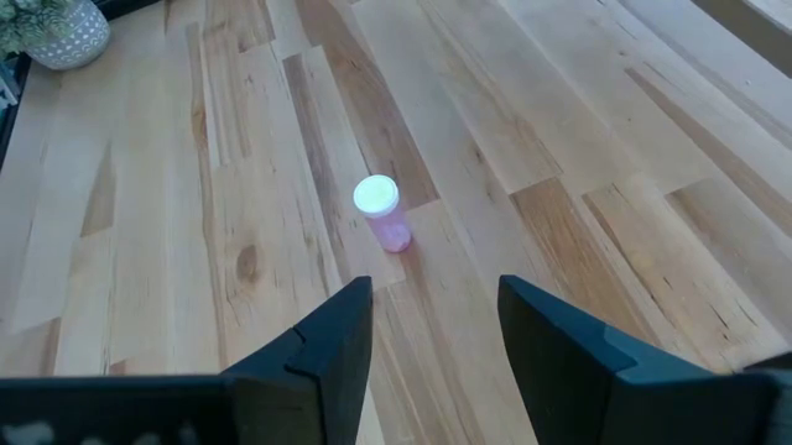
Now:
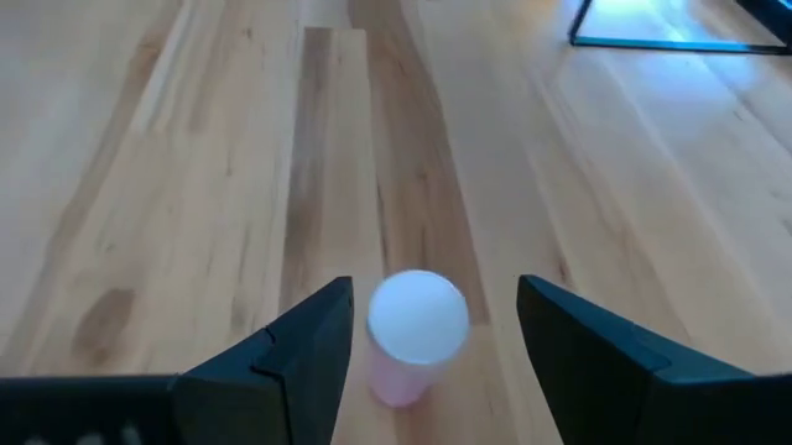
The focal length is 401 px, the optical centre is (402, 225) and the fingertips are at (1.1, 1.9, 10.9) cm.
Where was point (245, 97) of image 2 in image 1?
[265, 123]
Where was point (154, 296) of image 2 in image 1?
[263, 244]
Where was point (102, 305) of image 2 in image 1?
[242, 256]
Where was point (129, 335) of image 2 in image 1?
[260, 265]
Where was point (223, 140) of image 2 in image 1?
[263, 154]
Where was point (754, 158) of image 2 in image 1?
[607, 32]
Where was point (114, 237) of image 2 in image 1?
[232, 224]
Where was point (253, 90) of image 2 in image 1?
[268, 117]
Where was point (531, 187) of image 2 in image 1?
[453, 113]
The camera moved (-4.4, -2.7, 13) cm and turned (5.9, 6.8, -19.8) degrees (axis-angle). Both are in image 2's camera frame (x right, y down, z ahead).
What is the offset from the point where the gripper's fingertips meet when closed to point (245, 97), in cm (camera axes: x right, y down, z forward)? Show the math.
In image 1: (265, 123)
Lens distortion: small
Without the rotation = (265, 123) rotated by (-5.9, -6.8, 19.8) degrees = (252, 113)
Disparity in y = 113 - 97 = 16 px
Pixels from centre = 113 - 225 = -112 px
Depth = (focal length * move down - pixels from centre * move ahead) / disparity = (401 * (-2.7) - (-112) * 13) / 16 = (-1082.7 - (-1456)) / 16 = 373.3 / 16 = 23.3 cm
Right of the camera = (x - centre x) * depth / focal length = (245 - 402) * 23.3 / 401 = -9.1 cm
Down from the camera = (y - centre y) * depth / focal length = (97 - 225) * 23.3 / 401 = -7.4 cm
From the fingertips = (right, down, depth) - fingertips = (-9.1, -7.4, 23.3) - (1.1, 1.9, 10.9) = (-10.2, -9.3, 12.4) cm
If I closed now, would that point be between the fingertips? no
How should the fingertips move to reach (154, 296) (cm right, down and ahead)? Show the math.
In image 1: (263, 244)
Lens distortion: small
Without the rotation = (263, 244) rotated by (-5.9, -6.8, 19.8) degrees = (202, 227)
Disparity in y = 227 - 296 = -69 px
Pixels from centre = 227 - 225 = 2 px
Depth = (focal length * move down - pixels from centre * move ahead) / disparity = (401 * (-2.7) - 2 * 13) / (-69) = (-1082.7 - 26) / (-69) = -1108.7 / (-69) = 16.1 cm
Right of the camera ≈ -10.1 cm
Down from the camera ≈ 2.9 cm
From the fingertips = (right, down, depth) - fingertips = (-10.1, 2.9, 16.1) - (1.1, 1.9, 10.9) = (-11.2, 1.0, 5.2) cm
If I closed now, would that point be between the fingertips? no
